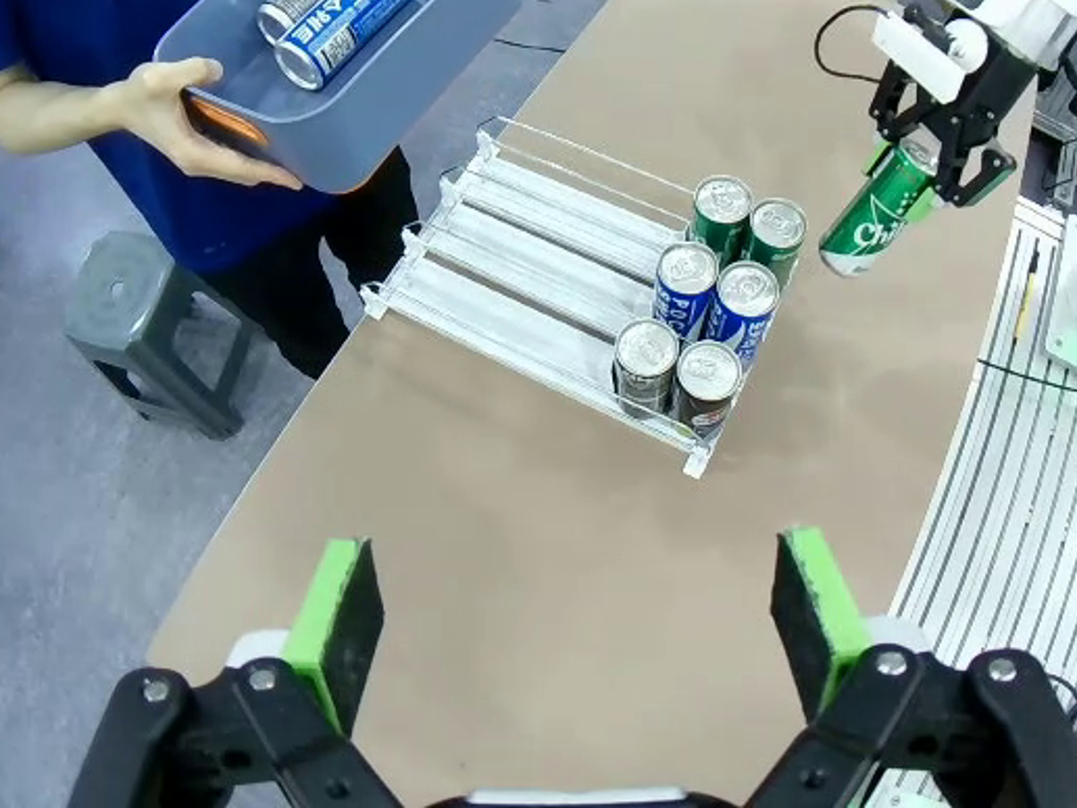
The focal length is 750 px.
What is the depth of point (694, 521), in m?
0.662
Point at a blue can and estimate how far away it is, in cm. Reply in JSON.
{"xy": [321, 42], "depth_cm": 53.7}
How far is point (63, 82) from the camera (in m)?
0.535
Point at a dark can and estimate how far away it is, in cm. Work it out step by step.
Position in the image: (707, 369)
Edges: (676, 376), (732, 399)
Span in the image = sqrt((732 - 676)^2 + (399 - 376)^2) = 61 px
Actual span: about 4.9 cm
Depth = focal length * actual span / span in the image = 750 * 4.9 / 61 = 60.2 cm
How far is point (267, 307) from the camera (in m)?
0.980
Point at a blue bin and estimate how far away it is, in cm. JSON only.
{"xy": [332, 136], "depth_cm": 49.9}
